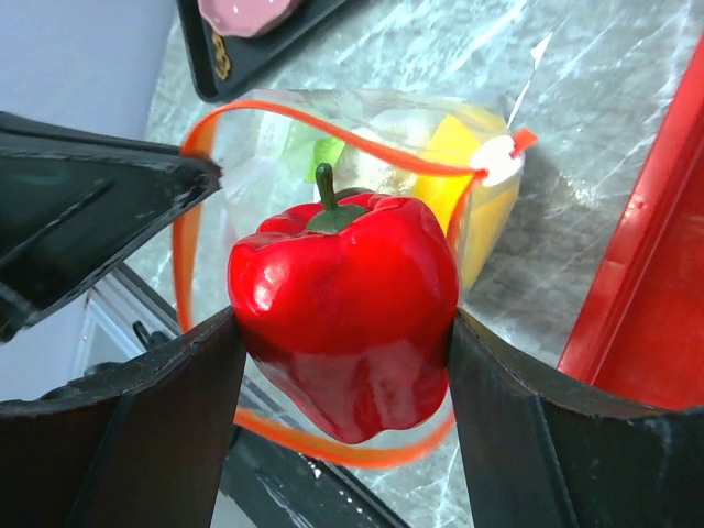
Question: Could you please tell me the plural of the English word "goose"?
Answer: Geese

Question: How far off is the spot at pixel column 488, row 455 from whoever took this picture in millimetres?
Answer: 91 millimeters.

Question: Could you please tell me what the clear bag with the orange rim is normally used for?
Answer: It is normally used for storing food or other small items.

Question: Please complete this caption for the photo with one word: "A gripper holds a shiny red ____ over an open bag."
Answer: Pepper

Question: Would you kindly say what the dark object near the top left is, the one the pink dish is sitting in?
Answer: A black tray

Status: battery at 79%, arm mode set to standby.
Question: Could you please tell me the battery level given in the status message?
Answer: 79%

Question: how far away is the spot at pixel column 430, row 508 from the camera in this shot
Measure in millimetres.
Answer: 385 millimeters.

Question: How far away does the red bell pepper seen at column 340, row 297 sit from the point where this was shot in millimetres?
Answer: 121 millimeters.

